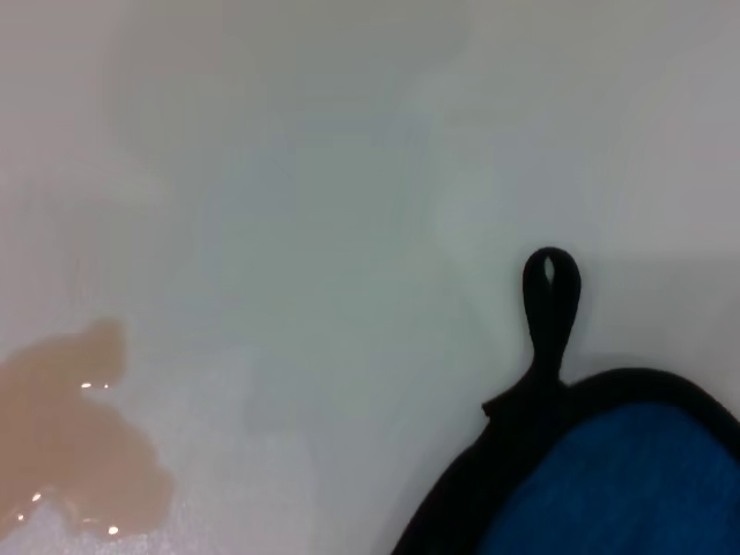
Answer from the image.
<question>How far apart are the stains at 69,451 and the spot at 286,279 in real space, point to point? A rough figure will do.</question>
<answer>roughly 0.07 m</answer>
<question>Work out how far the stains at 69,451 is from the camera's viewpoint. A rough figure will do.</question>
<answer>Depth: 0.18 m.</answer>
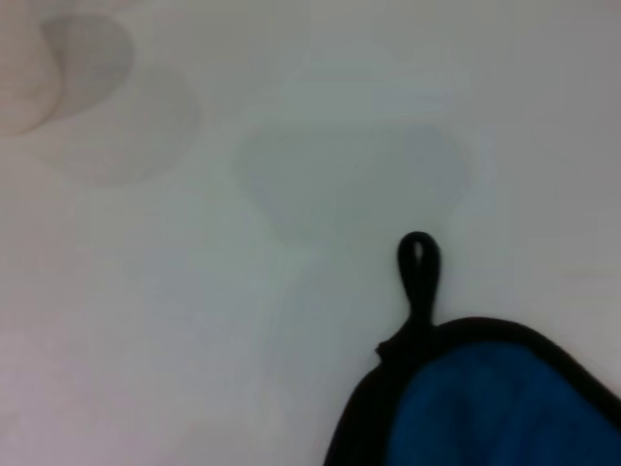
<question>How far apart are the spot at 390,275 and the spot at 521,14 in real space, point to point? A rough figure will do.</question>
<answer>roughly 0.15 m</answer>
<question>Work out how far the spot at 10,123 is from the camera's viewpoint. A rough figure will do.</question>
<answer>Depth: 0.26 m.</answer>
